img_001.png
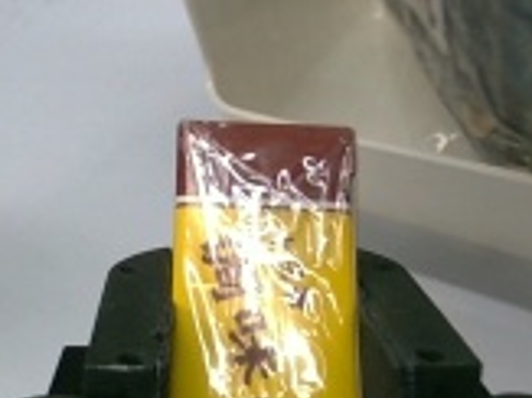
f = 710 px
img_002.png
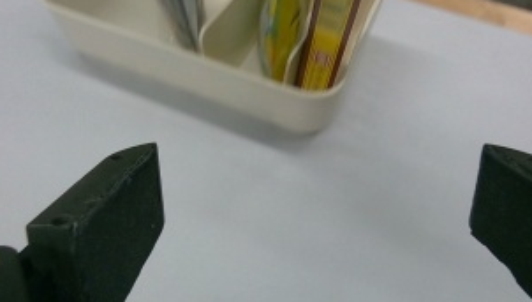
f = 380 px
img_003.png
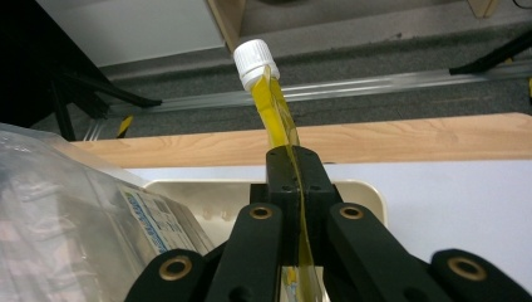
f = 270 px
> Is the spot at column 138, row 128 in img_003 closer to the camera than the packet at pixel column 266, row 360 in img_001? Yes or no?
no
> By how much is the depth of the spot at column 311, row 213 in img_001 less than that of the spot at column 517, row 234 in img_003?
157mm
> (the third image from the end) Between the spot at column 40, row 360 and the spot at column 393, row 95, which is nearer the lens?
the spot at column 40, row 360
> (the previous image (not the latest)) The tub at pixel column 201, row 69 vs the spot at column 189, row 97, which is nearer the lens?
the tub at pixel column 201, row 69
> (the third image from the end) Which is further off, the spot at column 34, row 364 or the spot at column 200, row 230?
the spot at column 34, row 364
